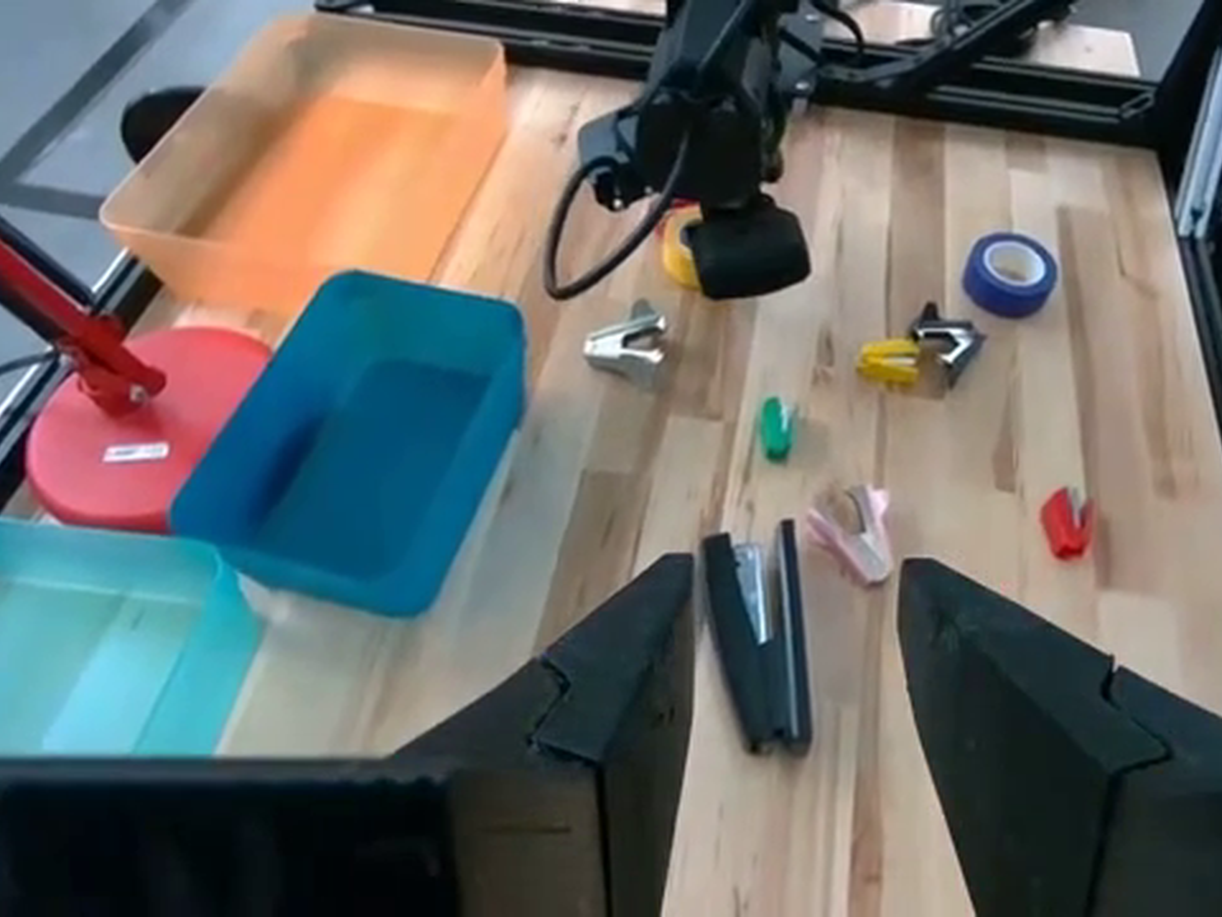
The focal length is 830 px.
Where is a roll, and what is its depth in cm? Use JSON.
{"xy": [1011, 268], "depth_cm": 59.3}
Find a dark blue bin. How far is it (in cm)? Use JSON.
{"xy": [332, 492], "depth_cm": 48.5}
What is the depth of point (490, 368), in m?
0.529
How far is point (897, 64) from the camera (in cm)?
70.6
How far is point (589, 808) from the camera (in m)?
0.056
